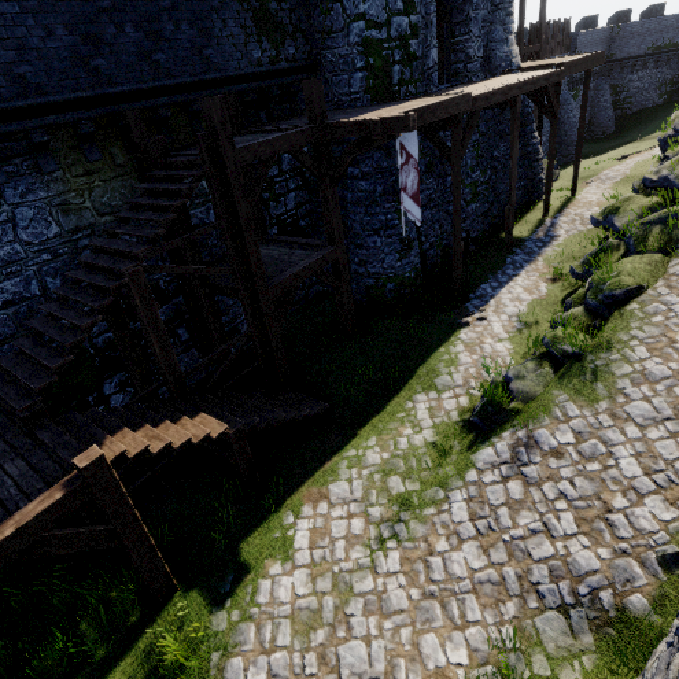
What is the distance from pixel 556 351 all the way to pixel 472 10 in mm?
13839

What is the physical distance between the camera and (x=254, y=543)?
25.9 ft

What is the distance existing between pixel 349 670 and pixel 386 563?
61.7 inches

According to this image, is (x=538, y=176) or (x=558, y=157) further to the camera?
(x=558, y=157)

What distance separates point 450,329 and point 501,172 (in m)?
10.1

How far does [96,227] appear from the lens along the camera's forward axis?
1009 cm

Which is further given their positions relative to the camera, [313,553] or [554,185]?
[554,185]

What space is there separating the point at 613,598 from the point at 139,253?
8966 mm

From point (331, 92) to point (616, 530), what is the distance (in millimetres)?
13802

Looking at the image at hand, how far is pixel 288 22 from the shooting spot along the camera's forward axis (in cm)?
1261

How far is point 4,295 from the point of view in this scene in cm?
894

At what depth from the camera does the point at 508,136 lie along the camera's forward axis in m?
19.1

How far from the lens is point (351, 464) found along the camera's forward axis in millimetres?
9156

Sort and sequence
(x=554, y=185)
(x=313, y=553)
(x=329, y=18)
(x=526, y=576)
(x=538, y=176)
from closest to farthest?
(x=526, y=576) < (x=313, y=553) < (x=329, y=18) < (x=538, y=176) < (x=554, y=185)

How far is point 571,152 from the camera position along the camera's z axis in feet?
115

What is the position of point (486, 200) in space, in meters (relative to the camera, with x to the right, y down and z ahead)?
(6.20, -5.90, 18.62)

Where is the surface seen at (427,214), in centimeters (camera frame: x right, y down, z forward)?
(306, -440, 1536)

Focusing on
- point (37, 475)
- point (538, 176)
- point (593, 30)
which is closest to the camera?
point (37, 475)

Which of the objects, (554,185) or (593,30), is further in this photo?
(593,30)

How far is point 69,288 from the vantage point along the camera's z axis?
8133 millimetres

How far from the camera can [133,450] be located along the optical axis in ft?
21.6

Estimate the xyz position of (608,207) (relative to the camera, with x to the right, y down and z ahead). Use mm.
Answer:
(8980, -4432, 14843)

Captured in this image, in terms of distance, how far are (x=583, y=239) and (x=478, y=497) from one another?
1316 centimetres
